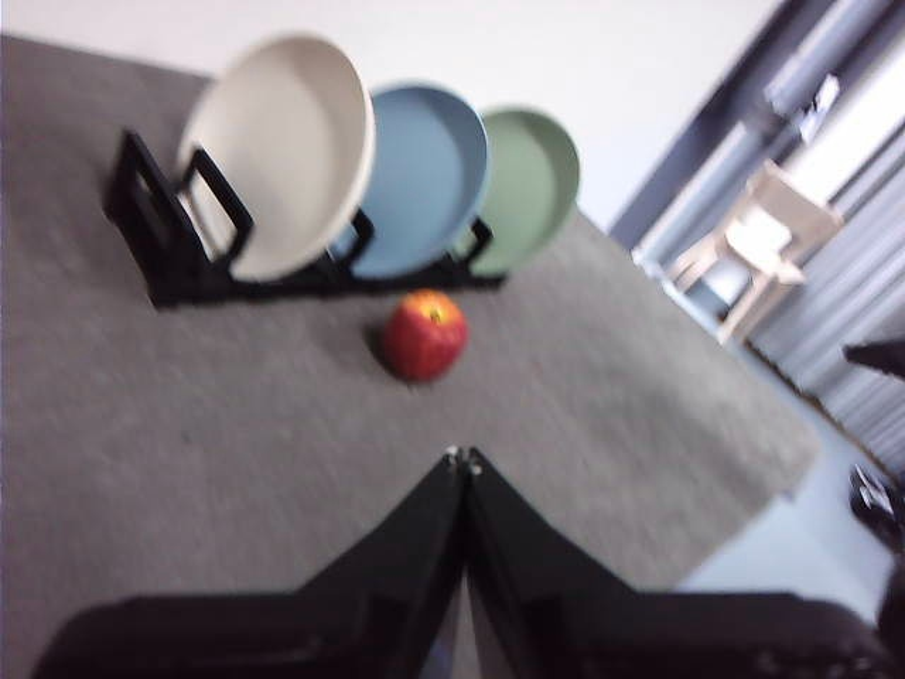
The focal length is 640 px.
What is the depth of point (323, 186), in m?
0.51
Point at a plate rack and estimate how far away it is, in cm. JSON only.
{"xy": [163, 234], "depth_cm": 48.5}
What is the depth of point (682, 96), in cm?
139.8
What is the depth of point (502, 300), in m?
0.73
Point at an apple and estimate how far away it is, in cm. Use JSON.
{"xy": [424, 333], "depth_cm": 51.0}
